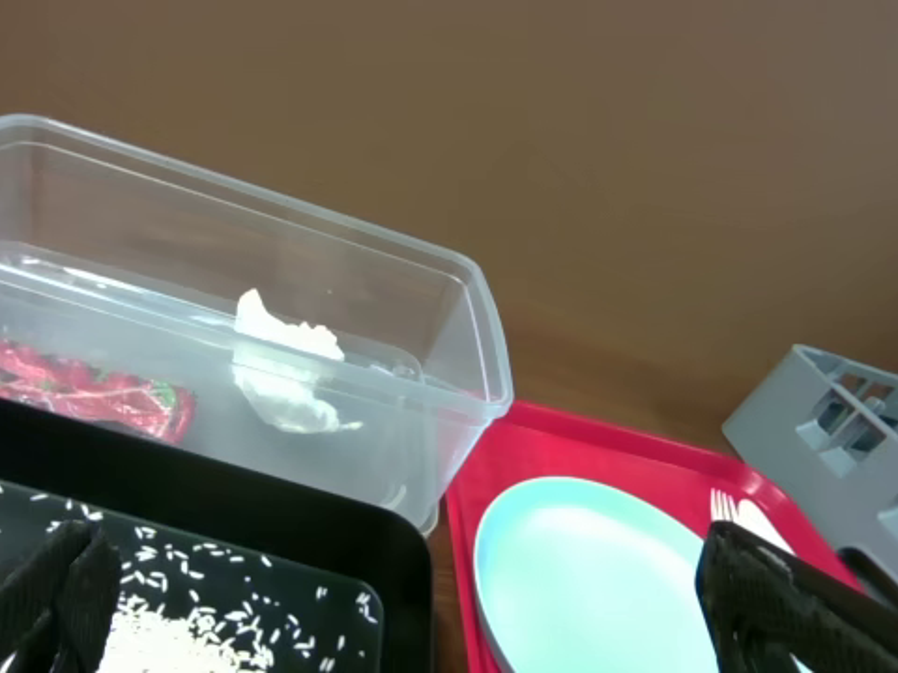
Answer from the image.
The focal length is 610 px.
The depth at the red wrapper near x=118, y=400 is 32.0 centimeters.
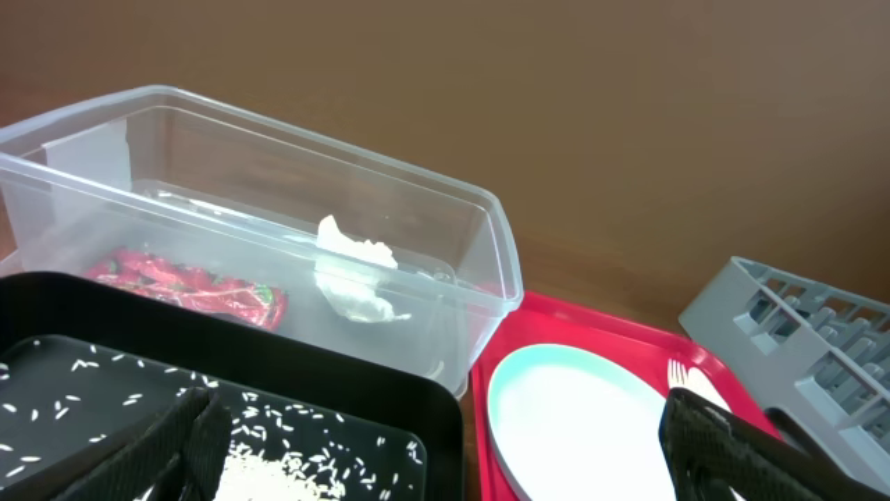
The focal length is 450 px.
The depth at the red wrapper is 30.6 centimeters.
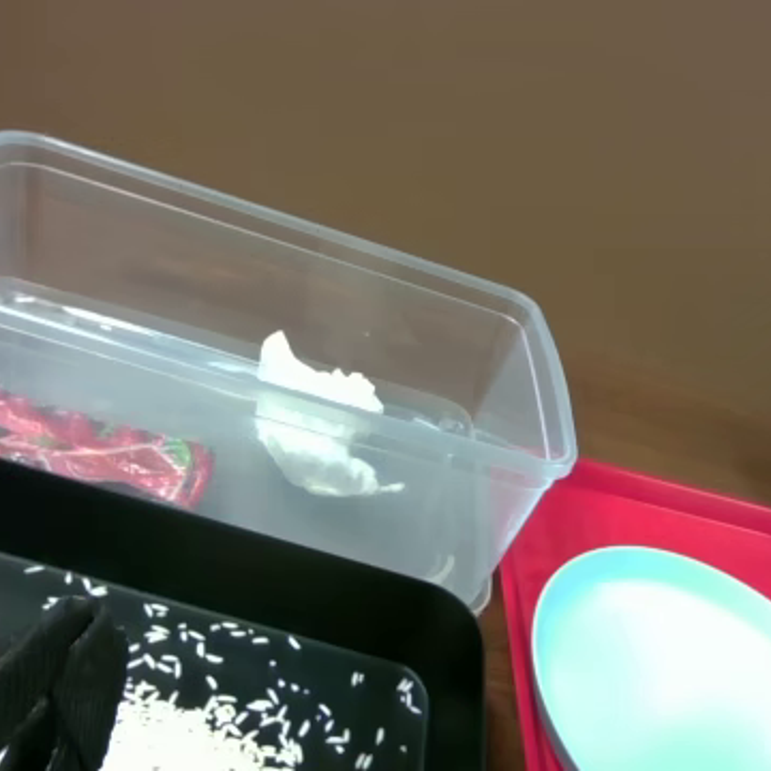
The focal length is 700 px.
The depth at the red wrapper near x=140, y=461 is 32.2 centimeters.
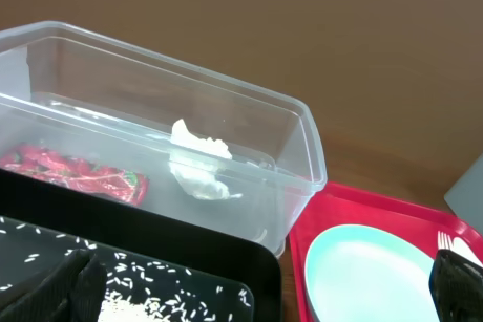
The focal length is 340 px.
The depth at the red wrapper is 32.0 centimeters.
